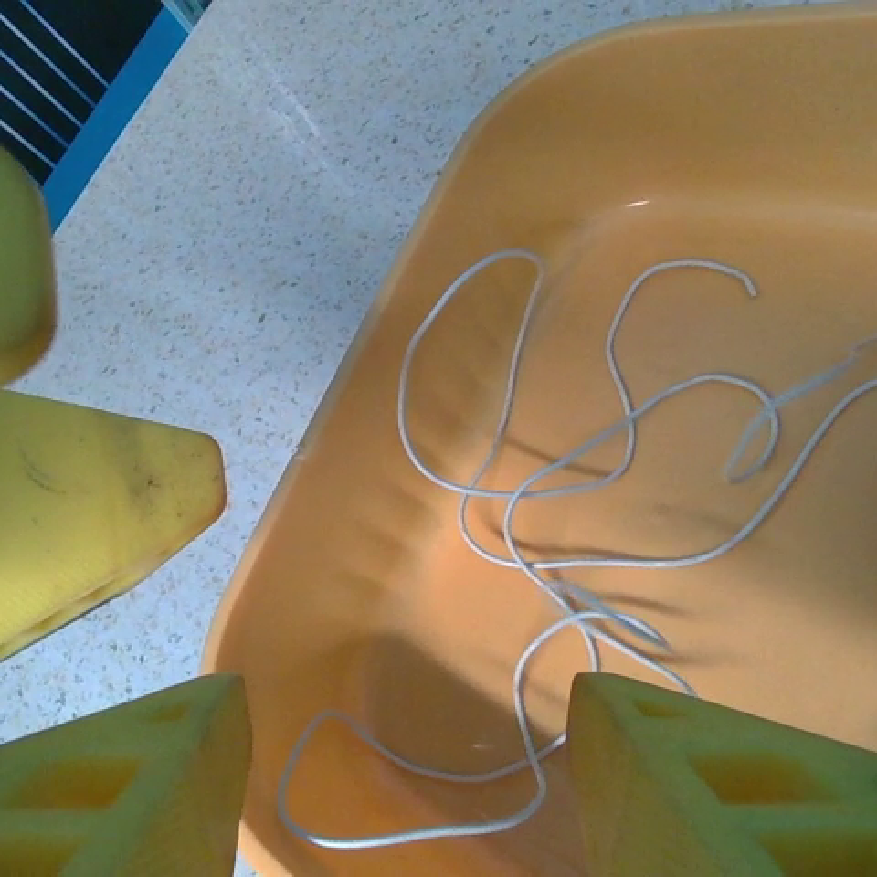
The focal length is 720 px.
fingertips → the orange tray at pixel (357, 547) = 13 centimeters
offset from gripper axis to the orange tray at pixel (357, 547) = 1 centimeter to the left / 5 centimeters down
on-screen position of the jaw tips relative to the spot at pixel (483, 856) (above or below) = above
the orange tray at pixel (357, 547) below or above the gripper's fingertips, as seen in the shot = above
